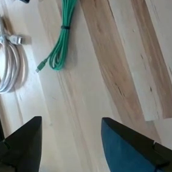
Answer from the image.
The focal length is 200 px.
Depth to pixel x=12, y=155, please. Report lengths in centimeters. 6.1 cm
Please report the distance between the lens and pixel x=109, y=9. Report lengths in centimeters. 29.7 cm
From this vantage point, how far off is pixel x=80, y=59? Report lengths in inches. 13.1 in
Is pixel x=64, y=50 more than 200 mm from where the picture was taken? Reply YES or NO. YES
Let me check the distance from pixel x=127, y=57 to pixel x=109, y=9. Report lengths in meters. 0.075 m
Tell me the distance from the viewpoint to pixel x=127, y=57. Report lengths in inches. 11.4 in
